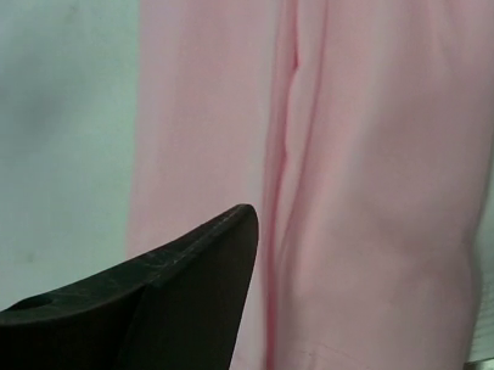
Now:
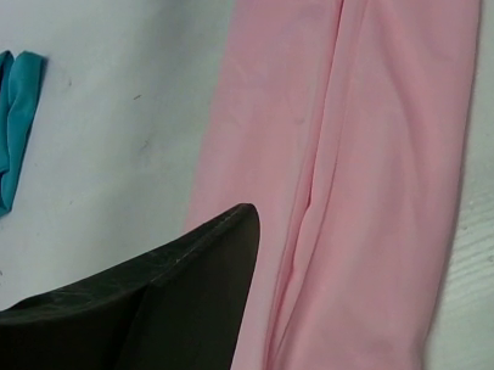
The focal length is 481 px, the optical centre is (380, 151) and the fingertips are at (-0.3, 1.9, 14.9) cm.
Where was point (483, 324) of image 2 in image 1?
out of view
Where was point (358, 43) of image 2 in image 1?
out of view
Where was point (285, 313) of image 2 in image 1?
[283, 210]
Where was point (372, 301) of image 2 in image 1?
[398, 189]
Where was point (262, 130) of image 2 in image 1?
out of view
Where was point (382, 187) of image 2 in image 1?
[396, 33]
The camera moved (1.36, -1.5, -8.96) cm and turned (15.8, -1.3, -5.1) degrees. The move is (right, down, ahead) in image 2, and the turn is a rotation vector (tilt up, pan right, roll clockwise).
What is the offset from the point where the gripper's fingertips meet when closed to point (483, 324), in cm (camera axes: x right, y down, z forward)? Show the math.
Same point in image 1: out of view, so can't triangulate
Estimated depth ≈ 27.1 cm
Right of the camera = (x − centre x) × depth / focal length = (483 − 380) × 27.1 / 481 = 5.8 cm
Down from the camera = (y − centre y) × depth / focal length = (324 − 151) × 27.1 / 481 = 9.7 cm
From the fingertips = (right, down, depth) − fingertips = (5.8, 9.7, 27.1) − (-0.3, 1.9, 14.9) = (6.1, 7.8, 12.2) cm
If I closed now, would that point be between the fingertips? no
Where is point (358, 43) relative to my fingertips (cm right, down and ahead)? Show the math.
Same point in image 1: out of view, so can't triangulate
Estimated depth ≈ 36.5 cm
Right of the camera = (x − centre x) × depth / focal length = (358 − 380) × 36.5 / 481 = -1.7 cm
Down from the camera = (y − centre y) × depth / focal length = (43 − 151) × 36.5 / 481 = -8.2 cm
From the fingertips = (right, down, depth) − fingertips = (-1.7, -8.2, 36.5) − (-0.3, 1.9, 14.9) = (-1.4, -10.1, 21.6) cm
If I closed now, would that point be between the fingertips? no
